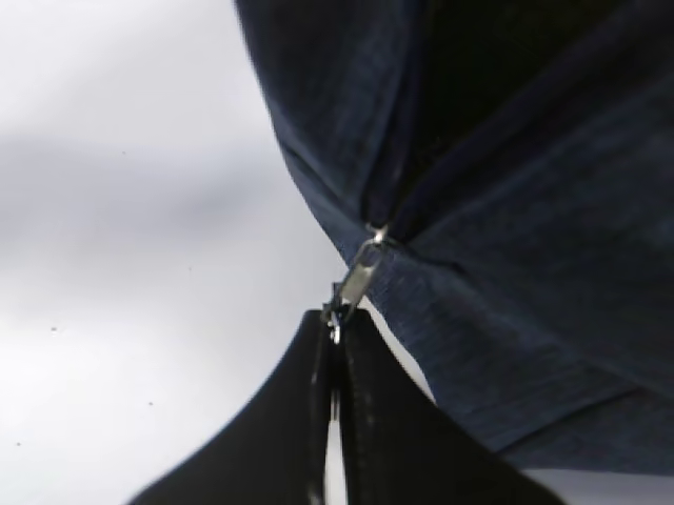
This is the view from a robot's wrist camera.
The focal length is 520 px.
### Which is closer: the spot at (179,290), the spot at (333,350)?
the spot at (333,350)

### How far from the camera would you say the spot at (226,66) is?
10.5 inches

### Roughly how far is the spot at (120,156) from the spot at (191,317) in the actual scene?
3.6 inches

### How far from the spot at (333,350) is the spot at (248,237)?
5.3 inches

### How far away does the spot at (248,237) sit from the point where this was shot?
8.9 inches

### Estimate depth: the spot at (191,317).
8.3 inches

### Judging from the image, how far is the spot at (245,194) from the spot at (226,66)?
3.0 inches

